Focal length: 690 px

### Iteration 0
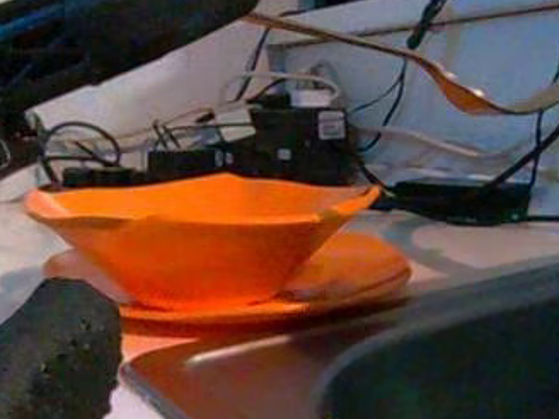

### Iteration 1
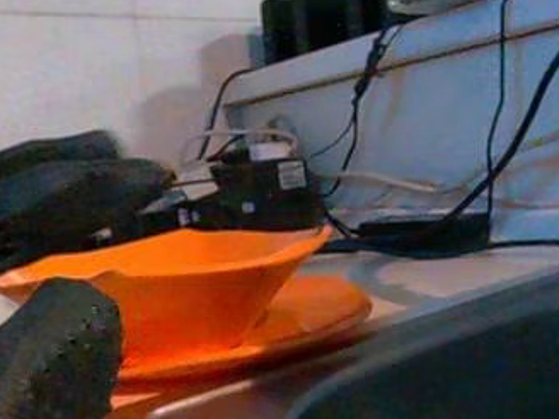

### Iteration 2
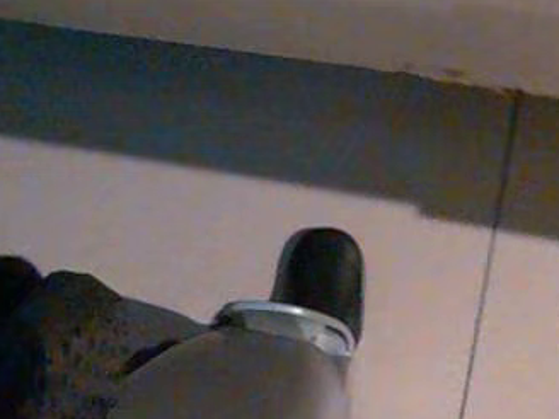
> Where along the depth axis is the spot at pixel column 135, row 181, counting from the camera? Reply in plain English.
About 24.6 inches.
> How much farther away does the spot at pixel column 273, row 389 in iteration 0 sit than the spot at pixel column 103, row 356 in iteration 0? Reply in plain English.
by 7.2 inches
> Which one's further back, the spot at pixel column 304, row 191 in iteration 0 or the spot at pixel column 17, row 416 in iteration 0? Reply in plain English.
The spot at pixel column 304, row 191 in iteration 0, it's more distant.
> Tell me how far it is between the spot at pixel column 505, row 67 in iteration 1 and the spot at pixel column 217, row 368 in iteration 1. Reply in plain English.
Best guess: 16.6 inches.
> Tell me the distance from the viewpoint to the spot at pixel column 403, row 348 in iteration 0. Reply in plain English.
I'd estimate 12.8 inches.
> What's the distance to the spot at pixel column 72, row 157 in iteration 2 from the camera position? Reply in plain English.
25.1 inches, roughly.
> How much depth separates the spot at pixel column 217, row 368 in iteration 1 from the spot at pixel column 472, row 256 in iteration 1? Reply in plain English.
My estimate is 9.9 inches.
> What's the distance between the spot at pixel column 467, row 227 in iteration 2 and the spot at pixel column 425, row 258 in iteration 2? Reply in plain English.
They're about 1.7 inches apart.
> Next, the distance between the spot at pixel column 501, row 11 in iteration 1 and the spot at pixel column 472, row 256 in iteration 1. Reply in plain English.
Around 8.4 inches.
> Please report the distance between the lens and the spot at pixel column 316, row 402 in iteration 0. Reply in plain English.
Approximately 10.3 inches.
